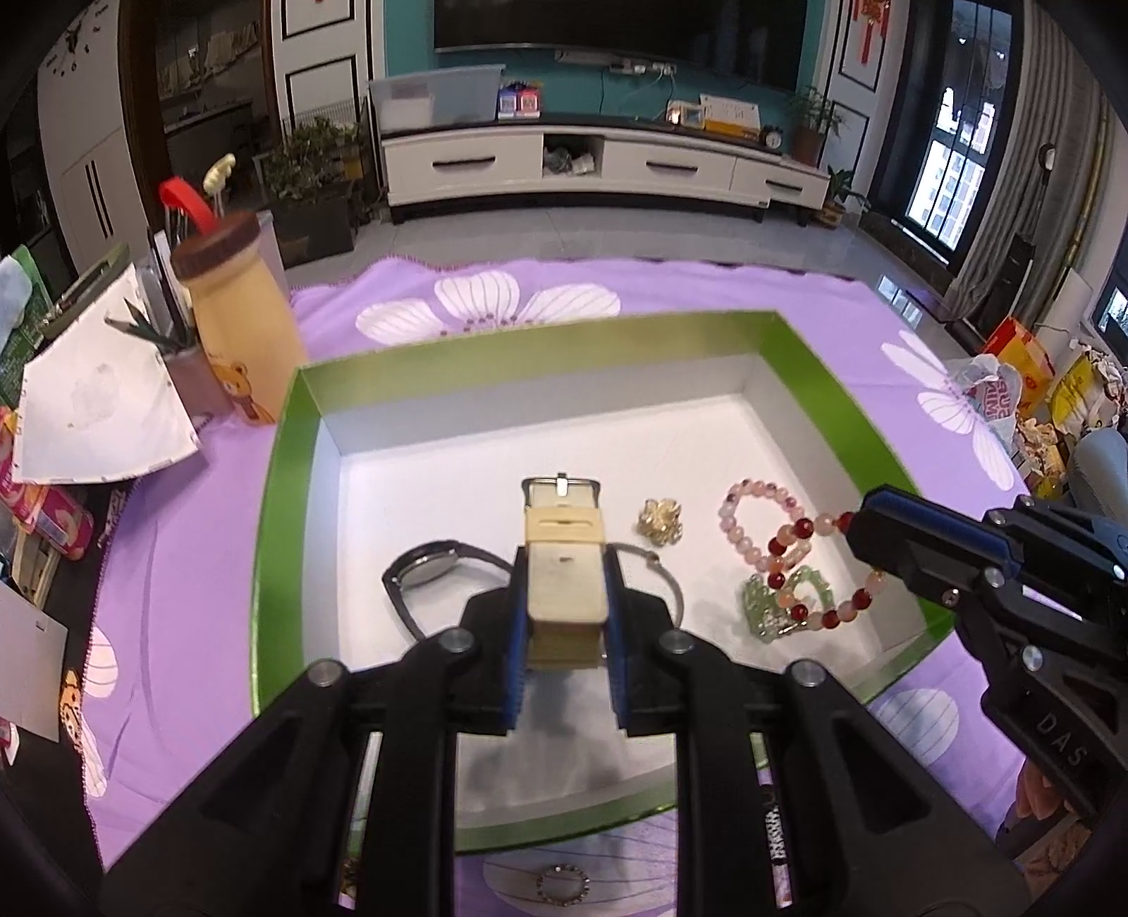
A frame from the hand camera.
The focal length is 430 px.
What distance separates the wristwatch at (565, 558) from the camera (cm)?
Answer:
10.8 centimeters
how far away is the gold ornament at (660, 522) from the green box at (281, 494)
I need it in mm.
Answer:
174 millimeters
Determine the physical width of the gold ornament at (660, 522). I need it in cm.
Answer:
2.4 centimeters
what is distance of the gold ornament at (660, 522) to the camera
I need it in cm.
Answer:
20.8 centimeters
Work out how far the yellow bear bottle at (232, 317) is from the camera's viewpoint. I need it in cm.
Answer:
19.4 centimeters
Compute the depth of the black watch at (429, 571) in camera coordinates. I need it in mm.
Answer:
188 millimeters
